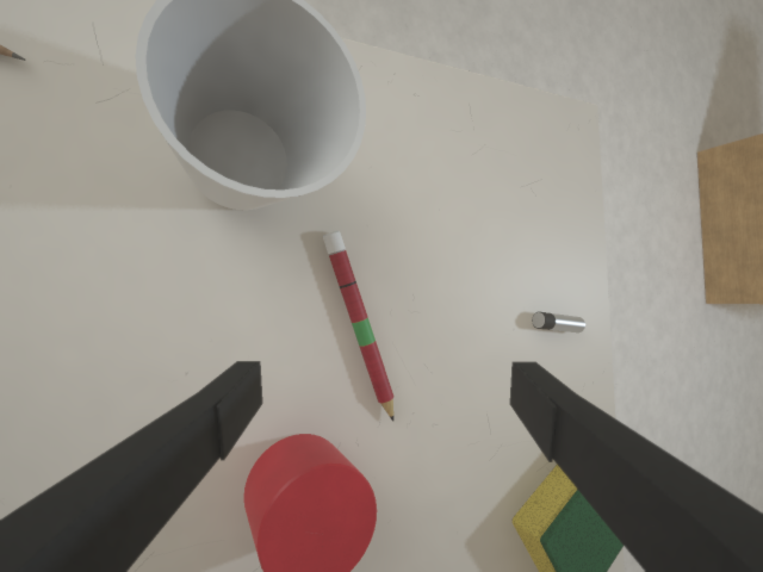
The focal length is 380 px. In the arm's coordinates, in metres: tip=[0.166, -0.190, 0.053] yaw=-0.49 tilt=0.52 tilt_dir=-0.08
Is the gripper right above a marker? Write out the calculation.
Marker: at (359, 321)
Where the gripper would land: (310, 350)
Error right in the picture ≈ 0.028 m
Error up in the picture ≈ 0.017 m
Picture right, in the arm's axes = (cos(yaw), sin(yaw)) = (cos(-0.49), sin(-0.49)) = (0.882, -0.471)
Picture up, in the arm's axes = (-sin(yaw), cos(yaw)) = (0.471, 0.882)
Move = error right × picture right + error up × picture up = 0.028 × (0.882, -0.471) + 0.017 × (0.471, 0.882) = (0.033, 0.002) m
New position = tip + move = (0.166, -0.190) + (0.033, 0.002) = (0.199, -0.188) m
Distance to move = √(0.033² + 0.002²) = 0.033 m
Lined up (within 0.02 m)? 0.033 ≥ 0.02, so no
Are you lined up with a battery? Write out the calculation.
Battery: at (558, 322)
Where the gripper would land: (310, 350)
Error right in the picture ≈ 0.206 m
Error up in the picture ≈ 0.013 m
Picture right, in the arm's axes = (cos(yaw), sin(yaw)) = (cos(-0.49), sin(-0.49)) = (0.882, -0.471)
Picture up, in the arm's axes = (-sin(yaw), cos(yaw)) = (0.471, 0.882)
Move = error right × picture right + error up × picture up = 0.206 × (0.882, -0.471) + 0.013 × (0.471, 0.882) = (0.188, -0.086) m
New position = tip + move = (0.166, -0.190) + (0.188, -0.086) = (0.354, -0.276) m
Distance to move = √(0.188² + (-0.086)²) = 0.207 m
Lined up (within 0.02 m)? 0.207 ≥ 0.02, so no
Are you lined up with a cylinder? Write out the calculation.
Cylinder: at (309, 508)
Where the gripper would land: (310, 350)
Error right in the picture ≈ -0.014 m
Error up in the picture ≈ -0.069 m
Picture right, in the arm's axes = (cos(yaw), sin(yaw)) = (cos(-0.49), sin(-0.49)) = (0.882, -0.471)
Picture up, in the arm's axes = (-sin(yaw), cos(yaw)) = (0.471, 0.882)
Move = error right × picture right + error up × picture up = -0.014 × (0.882, -0.471) + (-0.069) × (0.471, 0.882) = (-0.045, -0.054) m
New position = tip + move = (0.166, -0.190) + (-0.045, -0.054) = (0.121, -0.244) m
Distance to move = √((-0.045)² + (-0.054)²) = 0.070 m
Lined up (within 0.02 m)? 0.070 ≥ 0.02, so no
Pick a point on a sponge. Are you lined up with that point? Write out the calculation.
Sponge: at (564, 529)
Where the gripper would land: (310, 350)
Error right in the picture ≈ 0.185 m
Error up in the picture ≈ -0.141 m
Picture right, in the arm's axes = (cos(yaw), sin(yaw)) = (cos(-0.49), sin(-0.49)) = (0.882, -0.471)
Picture up, in the arm's axes = (-sin(yaw), cos(yaw)) = (0.471, 0.882)
Move = error right × picture right + error up × picture up = 0.185 × (0.882, -0.471) + (-0.141) × (0.471, 0.882) = (0.097, -0.211) m
New position = tip + move = (0.166, -0.190) + (0.097, -0.211) = (0.263, -0.401) m
Distance to move = √(0.097² + (-0.211)²) = 0.232 m
Lined up (within 0.02 m)? 0.232 ≥ 0.02, so no
